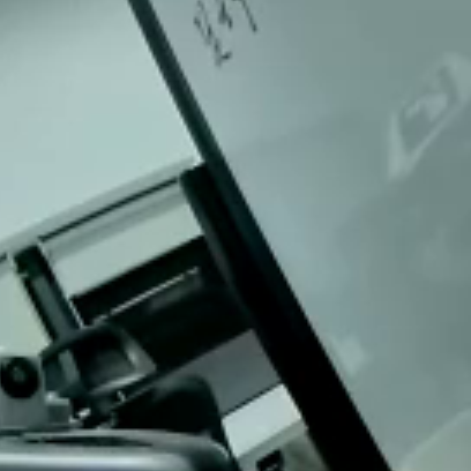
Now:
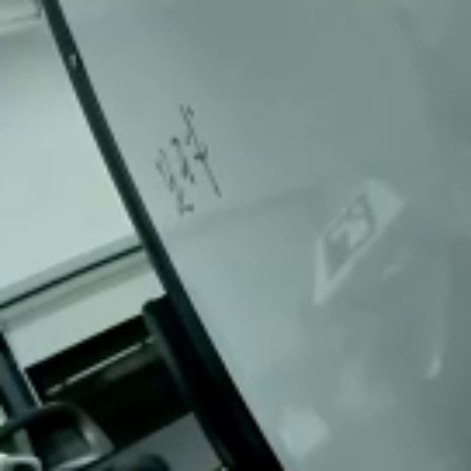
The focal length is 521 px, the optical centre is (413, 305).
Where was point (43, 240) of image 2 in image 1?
[91, 169]
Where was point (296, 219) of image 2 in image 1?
[331, 36]
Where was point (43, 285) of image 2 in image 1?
[90, 214]
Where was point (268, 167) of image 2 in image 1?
out of view
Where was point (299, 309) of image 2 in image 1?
[333, 139]
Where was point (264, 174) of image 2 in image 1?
out of view
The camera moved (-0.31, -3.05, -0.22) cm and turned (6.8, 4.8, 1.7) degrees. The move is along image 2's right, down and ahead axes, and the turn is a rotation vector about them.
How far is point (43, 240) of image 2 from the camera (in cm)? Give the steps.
Match in image 1: (91, 169)
Lens distortion: too large to triangulate
Depth by eye ~ 188.7 cm
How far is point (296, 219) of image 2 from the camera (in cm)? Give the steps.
Match in image 1: (331, 36)
Lens distortion: too large to triangulate
Depth by eye ~ 13.0 cm
